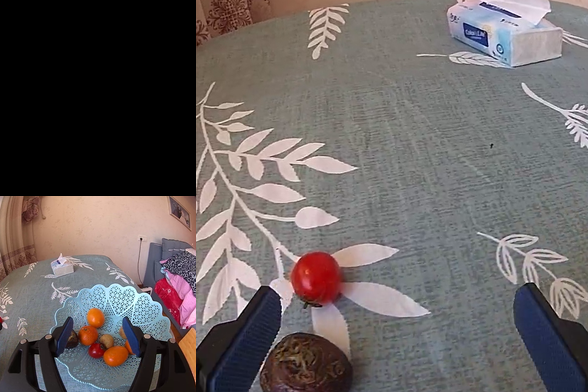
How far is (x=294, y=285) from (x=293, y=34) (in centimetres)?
41.9

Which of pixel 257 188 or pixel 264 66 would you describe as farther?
pixel 264 66

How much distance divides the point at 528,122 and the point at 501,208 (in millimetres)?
105

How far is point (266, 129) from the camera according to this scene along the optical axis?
289mm

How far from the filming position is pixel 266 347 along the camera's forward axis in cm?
9.5

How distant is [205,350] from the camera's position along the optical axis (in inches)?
2.80

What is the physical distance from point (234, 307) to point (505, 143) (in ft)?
0.73

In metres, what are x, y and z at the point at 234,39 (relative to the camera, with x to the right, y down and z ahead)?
(-0.259, -0.256, 0.469)

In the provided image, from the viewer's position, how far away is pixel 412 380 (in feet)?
0.45

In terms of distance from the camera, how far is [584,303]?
154mm

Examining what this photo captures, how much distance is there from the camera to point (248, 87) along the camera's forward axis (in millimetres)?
356

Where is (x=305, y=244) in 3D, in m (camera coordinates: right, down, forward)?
(-0.052, 0.029, 0.197)

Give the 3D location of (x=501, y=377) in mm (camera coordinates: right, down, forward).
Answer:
(49, 82, 132)

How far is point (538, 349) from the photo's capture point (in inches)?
3.40

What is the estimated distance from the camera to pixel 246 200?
0.751 ft

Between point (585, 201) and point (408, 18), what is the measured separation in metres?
0.38

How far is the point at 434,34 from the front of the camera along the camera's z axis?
0.42 m

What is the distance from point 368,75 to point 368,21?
0.547 feet

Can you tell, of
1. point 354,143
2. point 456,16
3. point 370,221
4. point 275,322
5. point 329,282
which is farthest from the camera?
point 456,16

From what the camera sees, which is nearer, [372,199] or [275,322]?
[275,322]

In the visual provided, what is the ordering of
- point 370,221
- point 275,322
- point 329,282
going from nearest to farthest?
point 275,322
point 329,282
point 370,221

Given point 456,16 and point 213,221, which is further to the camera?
point 456,16

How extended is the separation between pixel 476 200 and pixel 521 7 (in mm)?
276
